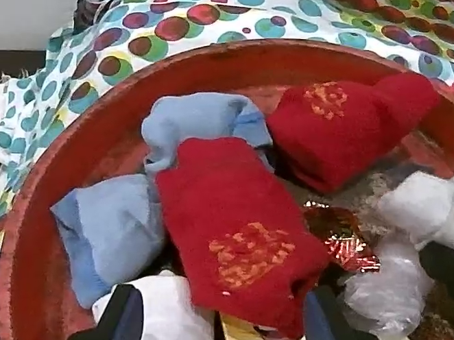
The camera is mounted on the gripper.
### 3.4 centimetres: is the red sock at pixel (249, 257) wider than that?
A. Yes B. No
A

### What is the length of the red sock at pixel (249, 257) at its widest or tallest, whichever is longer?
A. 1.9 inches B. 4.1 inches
B

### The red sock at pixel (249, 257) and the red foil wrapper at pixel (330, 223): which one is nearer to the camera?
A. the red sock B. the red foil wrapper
A

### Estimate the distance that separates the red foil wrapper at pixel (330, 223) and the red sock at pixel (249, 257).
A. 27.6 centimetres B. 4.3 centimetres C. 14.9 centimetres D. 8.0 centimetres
D

